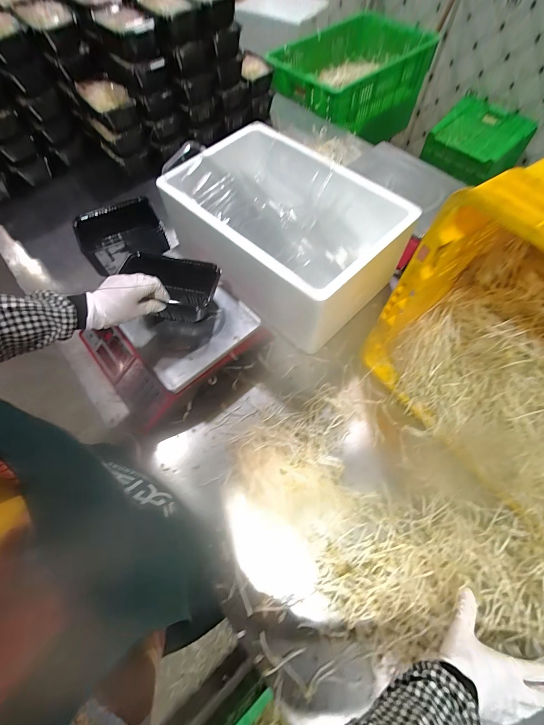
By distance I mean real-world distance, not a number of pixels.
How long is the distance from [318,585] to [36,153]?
4.593 feet

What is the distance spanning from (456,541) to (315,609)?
264 millimetres

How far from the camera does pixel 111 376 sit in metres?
0.673

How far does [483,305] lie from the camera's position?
516 mm

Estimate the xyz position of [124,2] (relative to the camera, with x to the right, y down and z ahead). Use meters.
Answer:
(-0.414, -1.010, 0.876)

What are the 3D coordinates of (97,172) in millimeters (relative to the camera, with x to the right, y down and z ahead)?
(-597, -651, 1067)

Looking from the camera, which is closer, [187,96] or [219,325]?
[219,325]

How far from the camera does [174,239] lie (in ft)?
2.958

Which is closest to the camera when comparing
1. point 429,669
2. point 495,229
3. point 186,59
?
point 429,669

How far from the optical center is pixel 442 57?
1663 millimetres

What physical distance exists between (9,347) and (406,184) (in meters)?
0.948

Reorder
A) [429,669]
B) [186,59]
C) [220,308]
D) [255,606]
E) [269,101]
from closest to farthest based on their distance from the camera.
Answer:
[429,669] < [255,606] < [220,308] < [186,59] < [269,101]

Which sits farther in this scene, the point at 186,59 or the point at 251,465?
the point at 186,59

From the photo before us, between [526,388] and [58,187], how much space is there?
141.5 centimetres

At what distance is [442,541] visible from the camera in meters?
0.534

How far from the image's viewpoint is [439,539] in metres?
0.536

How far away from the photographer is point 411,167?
824 mm

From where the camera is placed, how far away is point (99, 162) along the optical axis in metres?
1.050

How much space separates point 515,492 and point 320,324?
0.425 meters

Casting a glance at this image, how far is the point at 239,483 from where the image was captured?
58.0 cm

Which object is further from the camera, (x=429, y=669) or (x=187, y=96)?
(x=187, y=96)

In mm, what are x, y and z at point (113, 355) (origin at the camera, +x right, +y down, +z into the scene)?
(-342, -14, 672)

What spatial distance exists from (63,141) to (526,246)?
1289 mm
